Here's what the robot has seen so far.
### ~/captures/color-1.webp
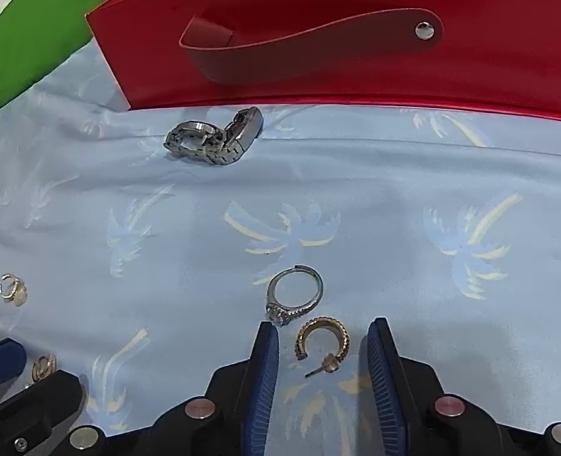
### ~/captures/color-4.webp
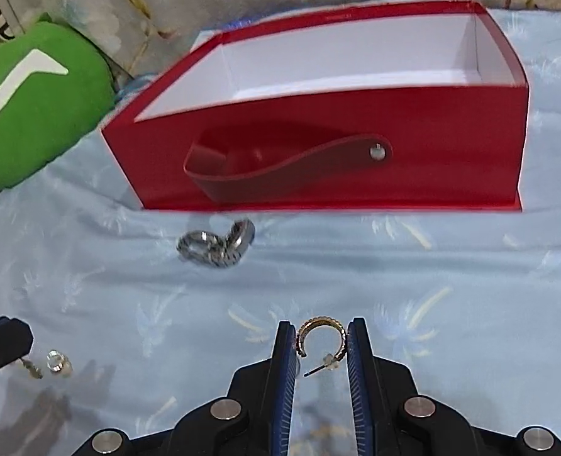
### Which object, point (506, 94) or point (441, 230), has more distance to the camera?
point (441, 230)

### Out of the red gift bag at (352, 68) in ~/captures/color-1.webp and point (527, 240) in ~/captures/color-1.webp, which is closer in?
point (527, 240) in ~/captures/color-1.webp

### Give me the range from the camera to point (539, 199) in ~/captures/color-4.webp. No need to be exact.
approximately 9 inches

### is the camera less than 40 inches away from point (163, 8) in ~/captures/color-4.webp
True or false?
true

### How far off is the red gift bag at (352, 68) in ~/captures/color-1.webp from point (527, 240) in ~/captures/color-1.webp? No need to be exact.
approximately 5 inches

